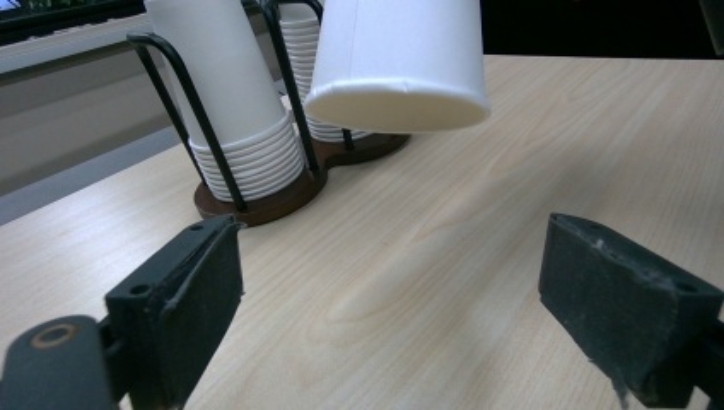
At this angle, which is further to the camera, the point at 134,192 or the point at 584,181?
the point at 134,192

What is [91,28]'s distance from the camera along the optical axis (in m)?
1.24

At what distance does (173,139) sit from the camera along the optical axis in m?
1.56

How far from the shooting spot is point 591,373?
14.0 cm

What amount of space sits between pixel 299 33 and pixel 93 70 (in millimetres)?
1400

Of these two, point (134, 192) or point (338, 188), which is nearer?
point (338, 188)

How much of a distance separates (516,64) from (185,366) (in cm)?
48.3

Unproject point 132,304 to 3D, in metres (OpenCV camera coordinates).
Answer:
(-0.037, 0.016, 0.060)

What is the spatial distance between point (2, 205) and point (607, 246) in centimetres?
170.9

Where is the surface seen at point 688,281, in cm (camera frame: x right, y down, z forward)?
(5.6, 1.3, 6.3)

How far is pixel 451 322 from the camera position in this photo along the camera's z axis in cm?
16.9

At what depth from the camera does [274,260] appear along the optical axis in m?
0.23

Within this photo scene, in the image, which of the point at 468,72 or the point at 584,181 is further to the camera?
the point at 584,181

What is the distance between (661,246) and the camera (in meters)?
0.18

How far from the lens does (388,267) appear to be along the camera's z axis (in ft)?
0.67

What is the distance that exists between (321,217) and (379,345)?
0.11 m

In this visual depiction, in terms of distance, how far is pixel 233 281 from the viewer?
0.09 meters
